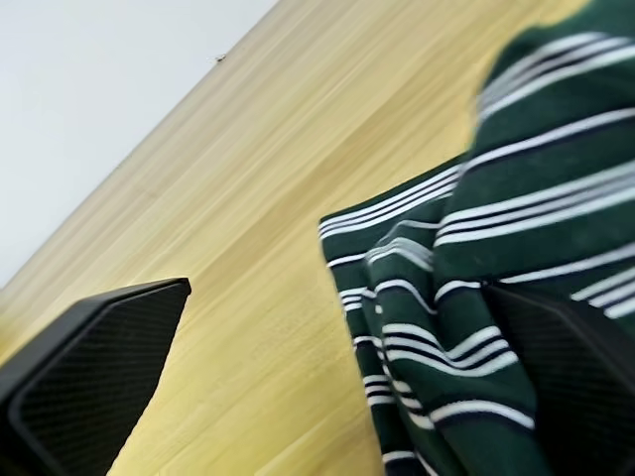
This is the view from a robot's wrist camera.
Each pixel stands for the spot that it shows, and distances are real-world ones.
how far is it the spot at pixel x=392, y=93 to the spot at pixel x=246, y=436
0.208 m

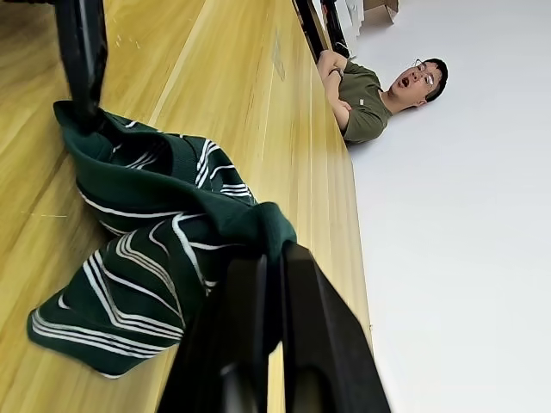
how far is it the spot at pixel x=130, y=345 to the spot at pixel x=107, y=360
0.020 m

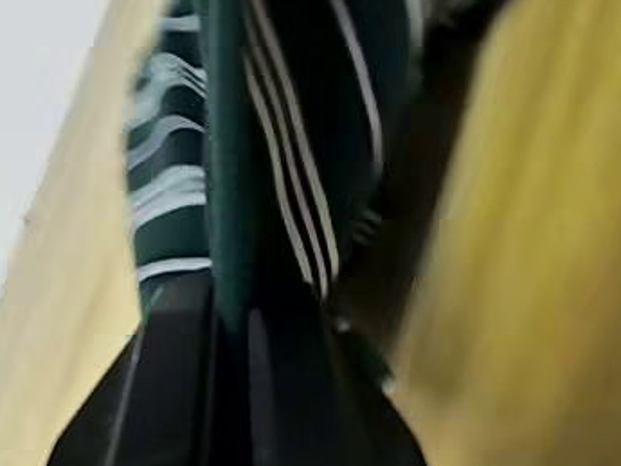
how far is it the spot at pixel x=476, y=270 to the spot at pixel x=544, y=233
0.016 m

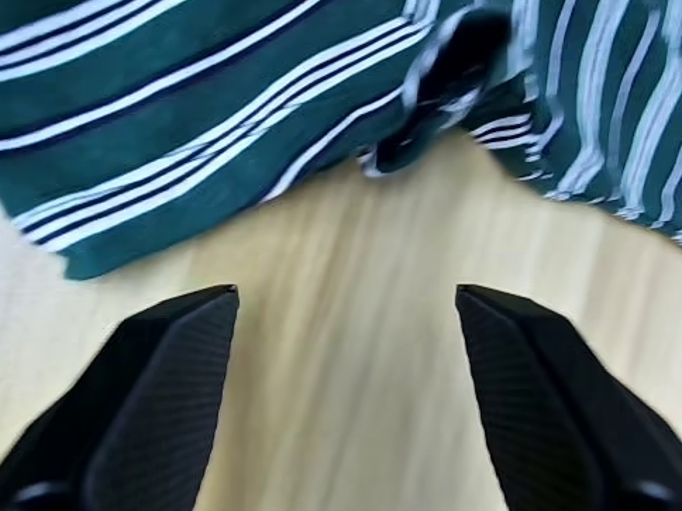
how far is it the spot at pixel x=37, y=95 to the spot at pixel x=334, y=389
0.109 m

